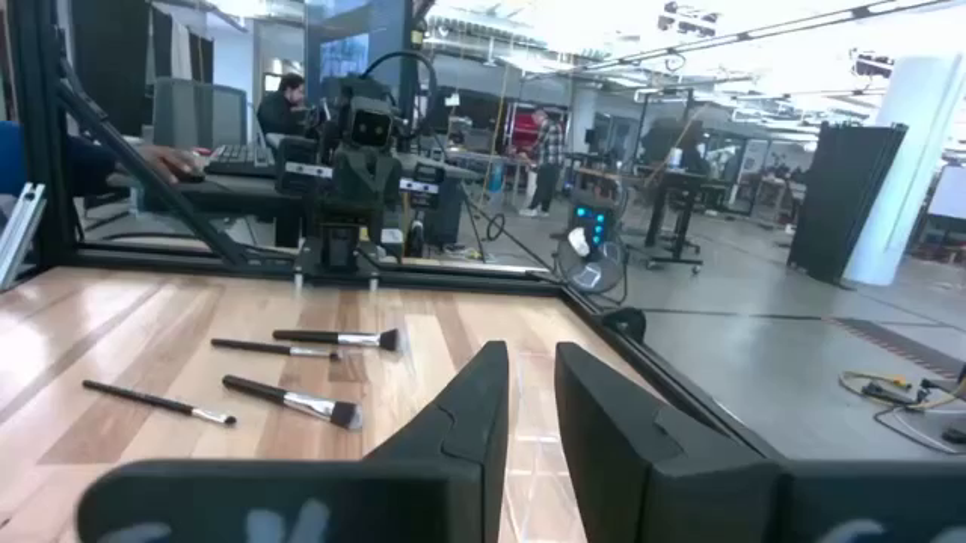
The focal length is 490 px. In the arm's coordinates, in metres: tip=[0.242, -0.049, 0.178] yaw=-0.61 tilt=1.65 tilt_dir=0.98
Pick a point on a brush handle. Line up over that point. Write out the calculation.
Brush handle: at (263, 391)
Where the gripper would land: below the image
Offset right in the image ≈ -0.168 m
Offset up in the image ≈ 0.284 m
Image right, in the arm's axes = (cos(yaw), sin(yaw)) = (cos(-0.61), sin(-0.61)) = (0.820, -0.573)
Image up, in the arm's axes = (-sin(yaw), cos(yaw)) = (0.573, 0.820)
Move = offset right × image right + offset up × image up = -0.168 × (0.820, -0.573) + 0.284 × (0.573, 0.820) = (0.025, 0.329) m
Goal = tip + move = (0.242, -0.049) + (0.025, 0.329) = (0.267, 0.280) m
Distance to move = √(0.025² + 0.329²) = 0.330 m
Lined up before the move (within 0.02 m)? 0.330 ≥ 0.02, so no
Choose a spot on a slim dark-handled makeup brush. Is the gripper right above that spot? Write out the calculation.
Slim dark-handled makeup brush: at (340, 412)
Where the gripper would land: below the image
Offset right in the image ≈ -0.095 m
Offset up in the image ≈ 0.265 m
Image right, in the arm's axes = (cos(yaw), sin(yaw)) = (cos(-0.61), sin(-0.61)) = (0.820, -0.573)
Image up, in the arm's axes = (-sin(yaw), cos(yaw)) = (0.573, 0.820)
Move = offset right × image right + offset up × image up = -0.095 × (0.820, -0.573) + 0.265 × (0.573, 0.820) = (0.074, 0.272) m
Goal = tip + move = (0.242, -0.049) + (0.074, 0.272) = (0.316, 0.223) m
Distance to move = √(0.074² + 0.272²) = 0.282 m
Lined up (within 0.02 m)? 0.282 ≥ 0.02, so no
